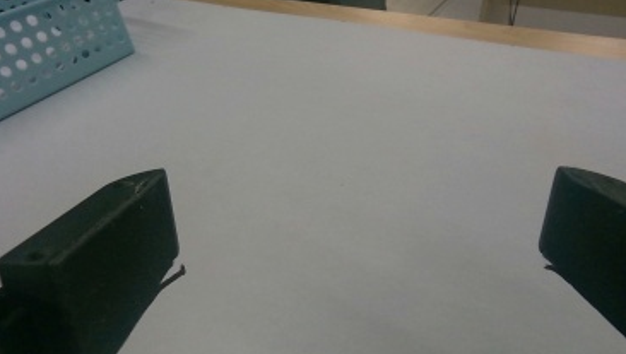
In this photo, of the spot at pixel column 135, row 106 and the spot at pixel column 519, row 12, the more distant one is the spot at pixel column 519, row 12.
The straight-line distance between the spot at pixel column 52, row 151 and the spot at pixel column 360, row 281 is 29 centimetres.
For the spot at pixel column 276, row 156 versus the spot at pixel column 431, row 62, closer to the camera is the spot at pixel column 276, row 156.
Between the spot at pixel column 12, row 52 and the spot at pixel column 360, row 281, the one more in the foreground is the spot at pixel column 360, row 281.
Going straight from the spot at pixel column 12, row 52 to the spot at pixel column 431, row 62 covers 40 centimetres.
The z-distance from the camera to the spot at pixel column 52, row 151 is 33 centimetres.
